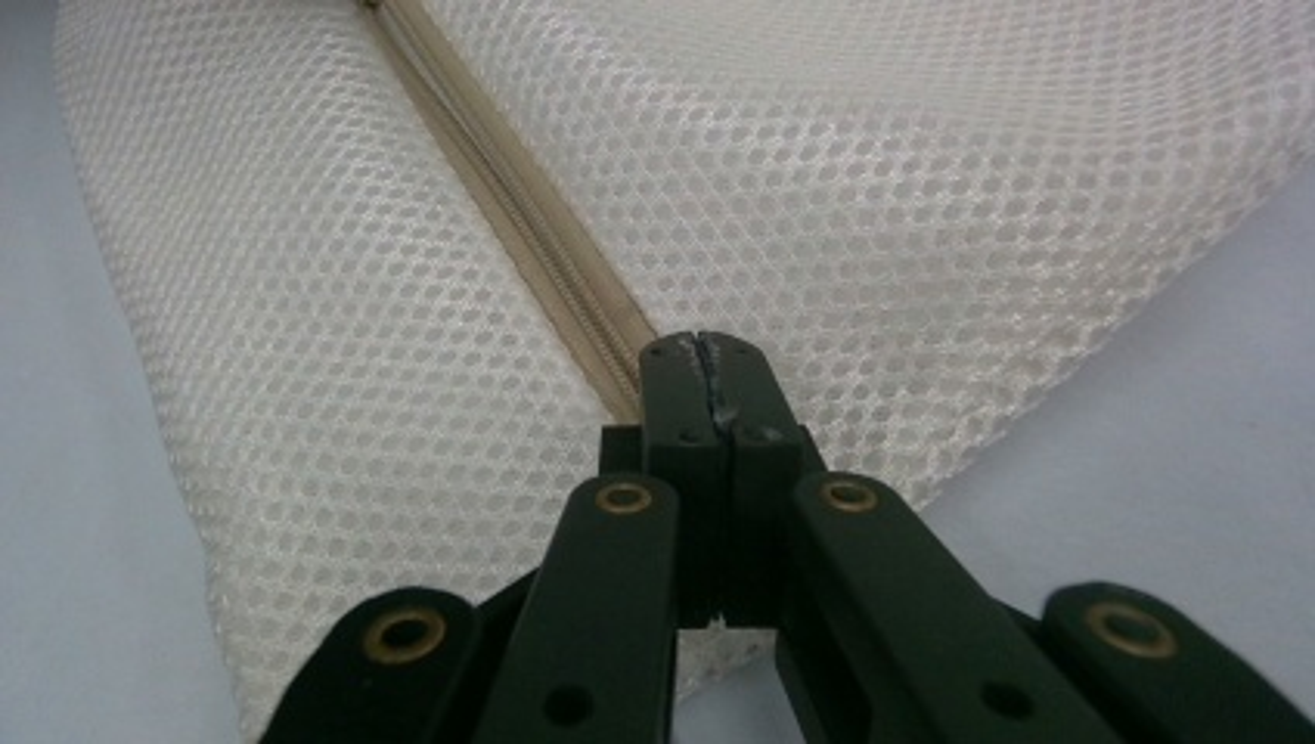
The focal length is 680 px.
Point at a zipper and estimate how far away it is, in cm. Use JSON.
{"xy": [513, 172], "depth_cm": 14.0}
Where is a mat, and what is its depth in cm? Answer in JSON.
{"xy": [1145, 420], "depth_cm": 10.7}
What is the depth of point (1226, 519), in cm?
9.9
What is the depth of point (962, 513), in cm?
9.6
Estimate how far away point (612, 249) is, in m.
0.124
